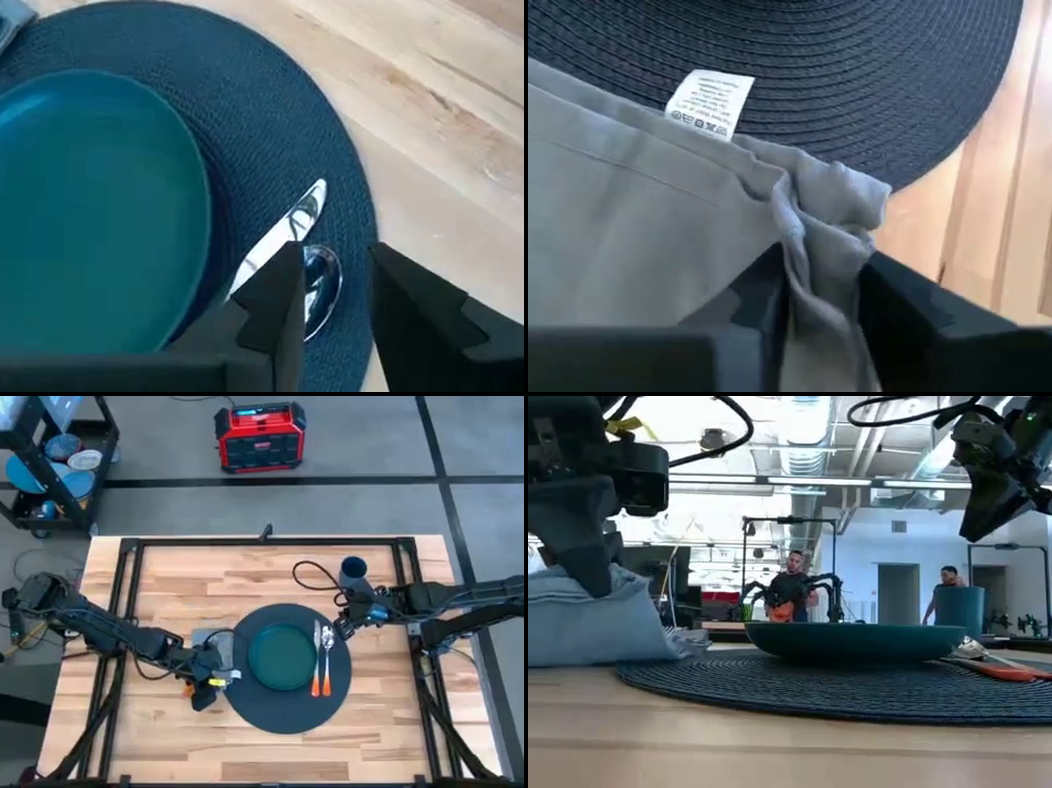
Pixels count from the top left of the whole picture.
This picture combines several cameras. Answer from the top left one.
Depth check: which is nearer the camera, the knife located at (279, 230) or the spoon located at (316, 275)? The spoon, by the look of it.
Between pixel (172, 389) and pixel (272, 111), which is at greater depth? pixel (272, 111)
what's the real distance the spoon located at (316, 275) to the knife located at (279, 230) My estimate is 4.5 centimetres.
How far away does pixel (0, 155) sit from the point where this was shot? That's 31.7 centimetres.
